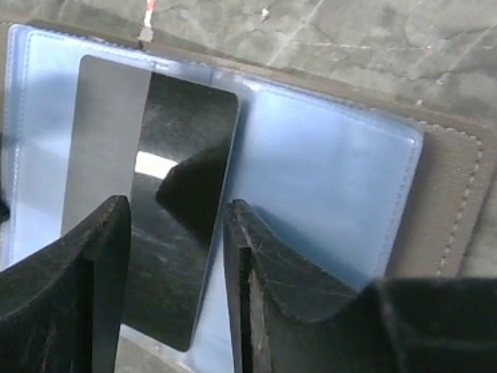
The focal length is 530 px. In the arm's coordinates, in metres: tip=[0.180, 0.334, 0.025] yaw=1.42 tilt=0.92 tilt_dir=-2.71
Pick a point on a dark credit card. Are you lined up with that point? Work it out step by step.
Dark credit card: at (154, 162)
Where the gripper would land if lowered vertically: (195, 200)
Error right in the image ≈ -0.015 m
Error up in the image ≈ 0.009 m
Image right, in the arm's axes = (cos(yaw), sin(yaw)) = (cos(1.42), sin(1.42)) = (0.150, 0.989)
Image up, in the arm's axes = (-sin(yaw), cos(yaw)) = (-0.989, 0.150)
Move = error right · image right + error up · image up = -0.015 · (0.150, 0.989) + 0.009 · (-0.989, 0.150) = (-0.011, -0.013) m
Target = tip + move = (0.180, 0.334) + (-0.011, -0.013) = (0.169, 0.321) m
Distance to move = √((-0.011)² + (-0.013)²) = 0.017 m
Lined up (within 0.02 m)? 0.017 < 0.02, so yes
